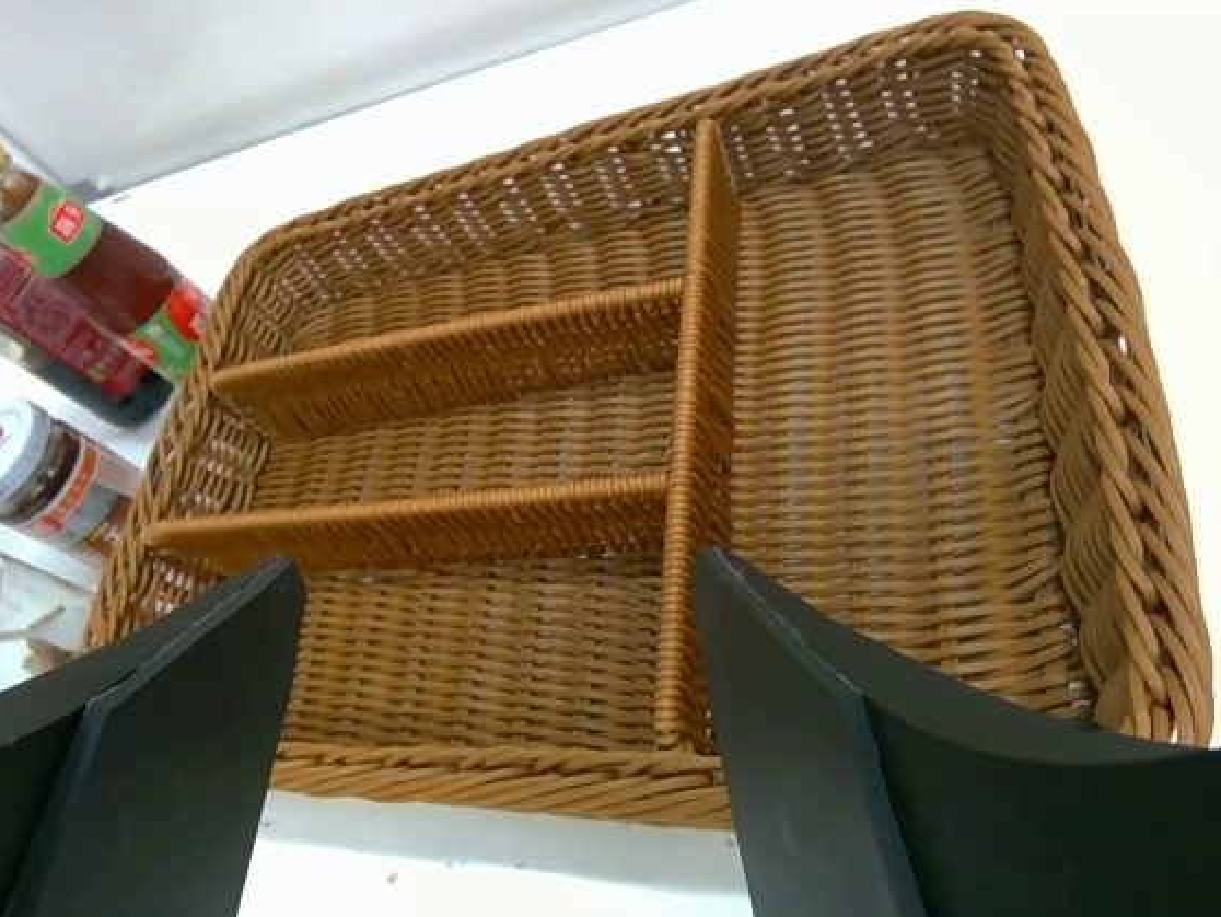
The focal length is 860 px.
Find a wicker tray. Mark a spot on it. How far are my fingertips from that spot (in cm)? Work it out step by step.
Where the fingertips would meet: at (495, 572), depth ≈ 14.9 cm
Wicker tray: at (493, 386), depth ≈ 39.4 cm
Ahead = object depth - fingertip depth = 39.4 - 14.9 = 24.5 cm
Right of the fingertips ≈ -0.9 cm
Down from the fingertips ≈ -5.3 cm
Straight-line distance = sqrt(ahead^2 + right^2 + down^2) = sqrt(24.5^2 + (-0.9)^2 + (-5.3)^2) = 25.1 cm
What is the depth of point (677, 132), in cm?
37.3
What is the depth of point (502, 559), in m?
0.35
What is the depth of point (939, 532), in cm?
28.4
